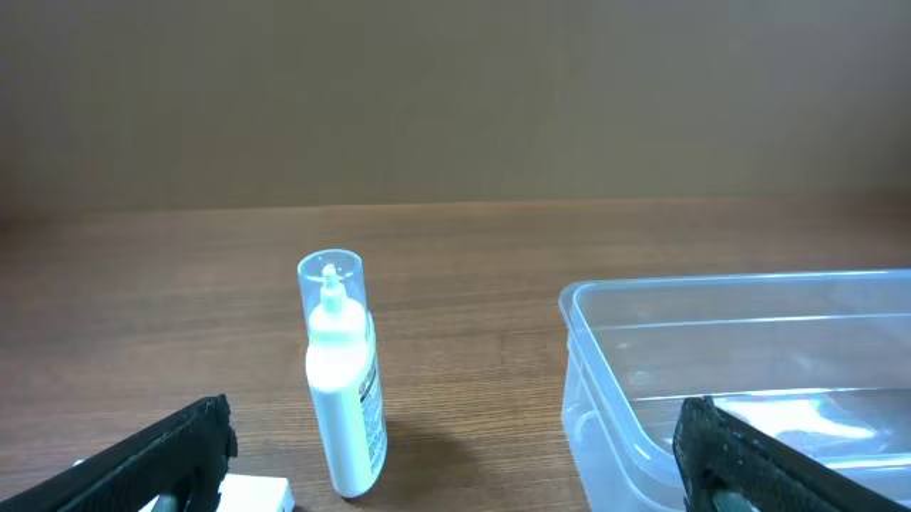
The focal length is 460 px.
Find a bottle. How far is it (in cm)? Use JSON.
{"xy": [343, 364], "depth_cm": 20.5}
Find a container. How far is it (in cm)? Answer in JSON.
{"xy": [786, 343], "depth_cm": 30.0}
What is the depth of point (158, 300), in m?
0.42
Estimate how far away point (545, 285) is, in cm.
44.3
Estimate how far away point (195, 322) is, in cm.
39.8
